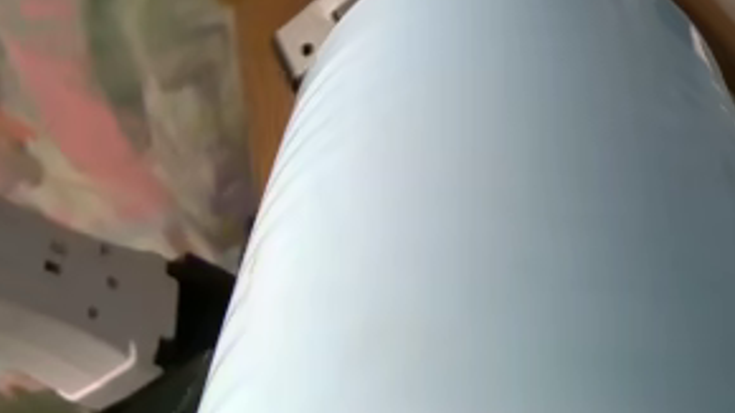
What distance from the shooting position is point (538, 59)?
8.7 centimetres

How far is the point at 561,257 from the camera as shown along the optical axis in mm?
69

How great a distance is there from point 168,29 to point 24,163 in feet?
0.853

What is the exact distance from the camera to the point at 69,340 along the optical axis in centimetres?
39.2

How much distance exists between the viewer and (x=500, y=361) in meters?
0.063

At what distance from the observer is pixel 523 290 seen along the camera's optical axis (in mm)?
67

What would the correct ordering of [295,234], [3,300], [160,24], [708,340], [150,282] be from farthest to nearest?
1. [160,24]
2. [150,282]
3. [3,300]
4. [295,234]
5. [708,340]

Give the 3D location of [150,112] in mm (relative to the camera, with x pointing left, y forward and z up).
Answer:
(262, 1065, 119)

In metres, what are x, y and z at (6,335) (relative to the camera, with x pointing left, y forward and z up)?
(0.149, 0.381, -0.053)

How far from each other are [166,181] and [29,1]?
0.288 metres

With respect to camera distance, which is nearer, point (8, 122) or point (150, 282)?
point (150, 282)

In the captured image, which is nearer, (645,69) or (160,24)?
(645,69)

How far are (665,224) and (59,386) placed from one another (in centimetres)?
38.1

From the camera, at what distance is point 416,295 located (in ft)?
0.227

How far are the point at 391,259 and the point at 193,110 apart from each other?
1029 mm

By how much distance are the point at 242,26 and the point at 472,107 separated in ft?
2.797

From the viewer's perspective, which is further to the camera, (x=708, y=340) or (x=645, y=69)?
(x=645, y=69)

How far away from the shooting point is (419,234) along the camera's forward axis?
0.242ft

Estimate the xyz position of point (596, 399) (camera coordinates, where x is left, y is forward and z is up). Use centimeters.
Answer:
(-1.7, 6.0, -1.4)

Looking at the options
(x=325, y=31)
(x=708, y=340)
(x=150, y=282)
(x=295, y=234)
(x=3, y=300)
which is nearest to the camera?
(x=708, y=340)

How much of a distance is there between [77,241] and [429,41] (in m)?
0.349

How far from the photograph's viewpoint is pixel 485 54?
89 mm

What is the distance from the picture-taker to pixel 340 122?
0.093 metres
